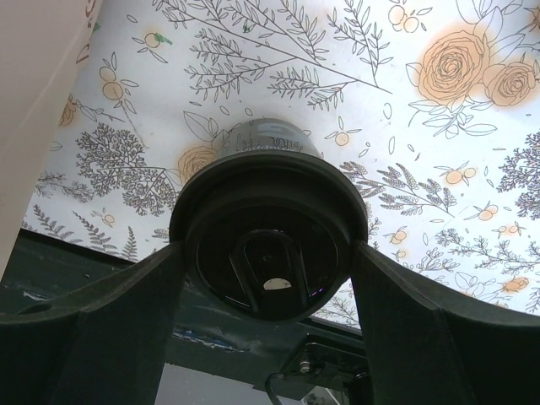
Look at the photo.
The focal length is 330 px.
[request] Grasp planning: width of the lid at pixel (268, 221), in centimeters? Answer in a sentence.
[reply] The width of the lid at pixel (268, 221) is 8.0 cm.
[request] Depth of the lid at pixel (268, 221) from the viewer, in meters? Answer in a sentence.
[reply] The estimated depth of the lid at pixel (268, 221) from the camera is 0.135 m.
